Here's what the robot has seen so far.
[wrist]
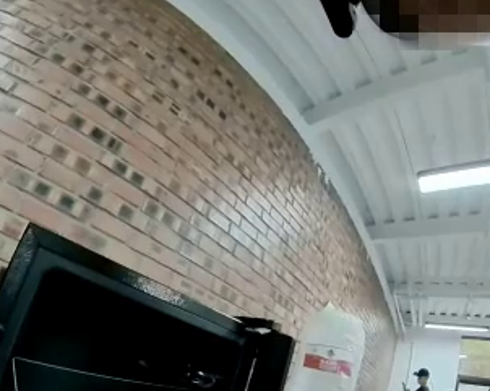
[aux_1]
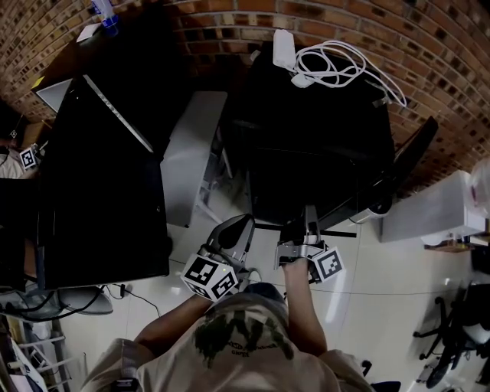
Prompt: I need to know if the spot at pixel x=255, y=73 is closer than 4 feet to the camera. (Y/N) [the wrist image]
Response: N

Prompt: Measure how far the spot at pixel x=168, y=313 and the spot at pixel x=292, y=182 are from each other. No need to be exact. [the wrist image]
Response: Around 4 feet.

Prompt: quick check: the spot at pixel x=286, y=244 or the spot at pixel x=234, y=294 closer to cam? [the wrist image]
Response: The spot at pixel x=234, y=294 is closest.

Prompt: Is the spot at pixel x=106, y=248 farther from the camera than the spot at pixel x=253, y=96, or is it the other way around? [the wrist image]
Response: The spot at pixel x=253, y=96 is the farther one.

